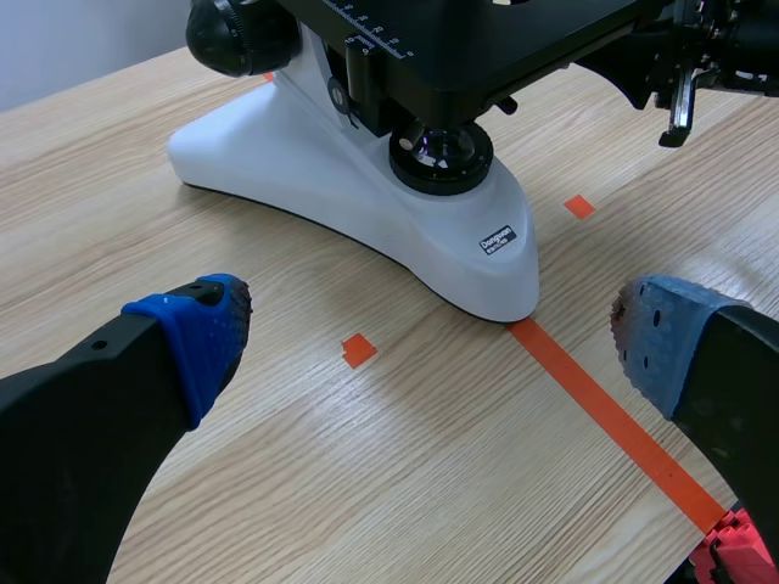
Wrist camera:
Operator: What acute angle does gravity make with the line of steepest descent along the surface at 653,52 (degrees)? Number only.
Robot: 6
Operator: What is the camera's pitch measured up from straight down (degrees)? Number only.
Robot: 32
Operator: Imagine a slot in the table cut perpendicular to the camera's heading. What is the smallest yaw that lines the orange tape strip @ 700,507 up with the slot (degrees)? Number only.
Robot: 53
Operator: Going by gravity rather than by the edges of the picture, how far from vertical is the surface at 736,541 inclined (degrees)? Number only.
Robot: 17
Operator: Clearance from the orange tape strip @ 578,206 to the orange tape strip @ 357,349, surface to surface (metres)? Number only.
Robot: 0.20
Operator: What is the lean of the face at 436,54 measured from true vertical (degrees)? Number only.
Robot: 87
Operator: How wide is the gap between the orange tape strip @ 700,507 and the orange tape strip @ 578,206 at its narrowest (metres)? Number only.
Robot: 0.11
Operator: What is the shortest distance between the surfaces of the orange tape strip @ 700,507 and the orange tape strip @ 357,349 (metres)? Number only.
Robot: 0.09
